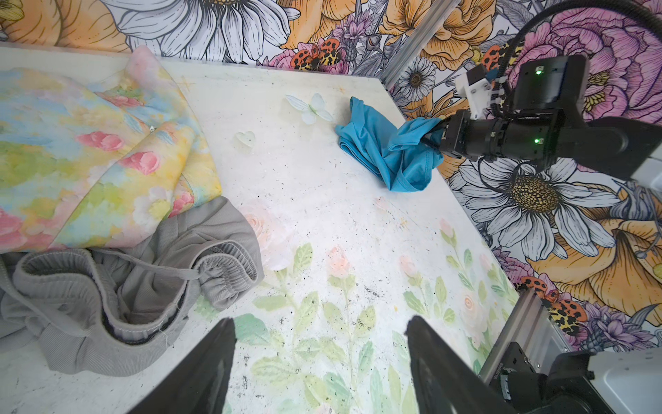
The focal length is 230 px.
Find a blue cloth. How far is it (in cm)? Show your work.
Location: (387, 148)
Opposite edges: (338, 135), (442, 161)
Size in the image = √((442 − 338)² + (161 − 135)²) = 107 px
True size ≈ 22.2 cm
Depth = focal length × true size / size in the image = 230 × 22.2 / 107 = 47.7 cm
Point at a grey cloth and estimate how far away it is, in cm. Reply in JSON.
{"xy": [102, 304], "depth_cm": 19.5}
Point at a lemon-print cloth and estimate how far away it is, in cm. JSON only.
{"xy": [107, 163], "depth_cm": 22.6}
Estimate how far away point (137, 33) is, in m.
0.39
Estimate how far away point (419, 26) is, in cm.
68.0
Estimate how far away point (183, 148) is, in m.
0.28
